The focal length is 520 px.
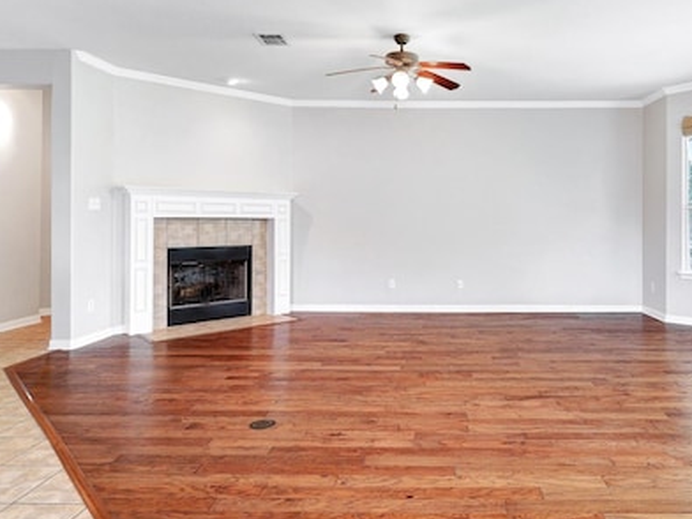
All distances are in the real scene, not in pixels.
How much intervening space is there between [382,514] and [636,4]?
3663 millimetres

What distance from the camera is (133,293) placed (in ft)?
19.5

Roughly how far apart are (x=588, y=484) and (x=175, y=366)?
11.3 feet

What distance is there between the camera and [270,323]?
633cm

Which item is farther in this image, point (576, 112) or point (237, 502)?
point (576, 112)

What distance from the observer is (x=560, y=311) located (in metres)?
6.57

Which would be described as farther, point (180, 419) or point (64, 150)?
point (64, 150)

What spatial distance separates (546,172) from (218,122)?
422 cm

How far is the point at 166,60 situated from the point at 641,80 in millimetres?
5089

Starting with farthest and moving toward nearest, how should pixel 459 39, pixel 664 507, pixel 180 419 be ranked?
pixel 459 39 → pixel 180 419 → pixel 664 507

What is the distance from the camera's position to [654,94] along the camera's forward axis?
582 centimetres

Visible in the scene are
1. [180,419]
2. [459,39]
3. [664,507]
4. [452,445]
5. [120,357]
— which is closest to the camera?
[664,507]

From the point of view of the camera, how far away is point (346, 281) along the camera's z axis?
7.04 meters

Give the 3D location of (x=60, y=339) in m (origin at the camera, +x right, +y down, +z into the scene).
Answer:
(-2.61, 0.72, 5.43)

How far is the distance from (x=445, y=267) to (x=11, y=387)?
4593mm

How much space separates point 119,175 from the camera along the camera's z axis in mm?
5905

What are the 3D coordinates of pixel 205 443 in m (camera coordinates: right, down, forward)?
(-0.74, 0.99, 3.11)

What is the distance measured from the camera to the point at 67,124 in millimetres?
5260

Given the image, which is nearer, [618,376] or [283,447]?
[283,447]

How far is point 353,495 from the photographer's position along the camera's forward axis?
246 cm

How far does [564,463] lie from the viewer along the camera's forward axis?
260 cm

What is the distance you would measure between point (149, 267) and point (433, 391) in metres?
3.60

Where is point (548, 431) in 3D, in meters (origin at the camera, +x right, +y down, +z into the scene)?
(1.19, 1.00, 3.00)
